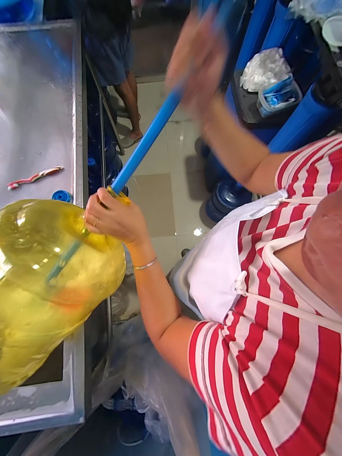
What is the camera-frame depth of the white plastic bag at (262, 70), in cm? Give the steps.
Edges: (239, 86), (287, 63)
Real size across the line of sight: about 24.9 cm
Apparent size = sqrt((287 - 239)^2 + (86 - 63)^2) = 53 px
Focal length: about 170 px
Depth = focal length * real size / apparent size = 170 * 24.9 / 53 = 79.9 cm
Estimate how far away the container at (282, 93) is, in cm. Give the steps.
Edges: (257, 109), (299, 88)
Real size across the line of sight: about 20.5 cm
Apparent size = sqrt((299 - 257)^2 + (109 - 88)^2) = 47 px
Depth = focal length * real size / apparent size = 170 * 20.5 / 47 = 74.1 cm
